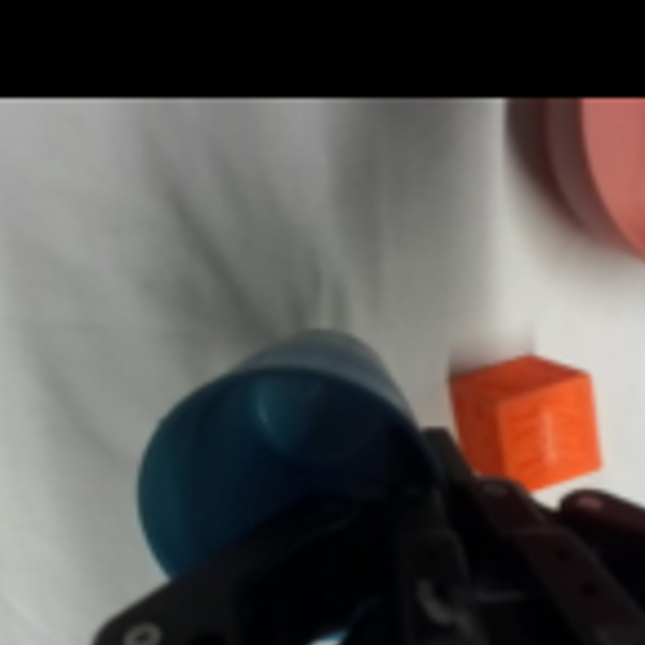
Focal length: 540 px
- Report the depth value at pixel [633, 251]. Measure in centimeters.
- Roughly 25.7cm from the viewpoint.
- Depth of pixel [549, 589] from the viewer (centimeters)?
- The camera is 7.6cm from pixel [549, 589].
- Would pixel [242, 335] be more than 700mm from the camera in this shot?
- No.
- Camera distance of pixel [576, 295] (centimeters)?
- Close to 31.7cm.
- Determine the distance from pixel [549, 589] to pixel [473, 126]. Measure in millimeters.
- Around 262mm.
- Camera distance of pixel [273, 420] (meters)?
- 0.193m from the camera.
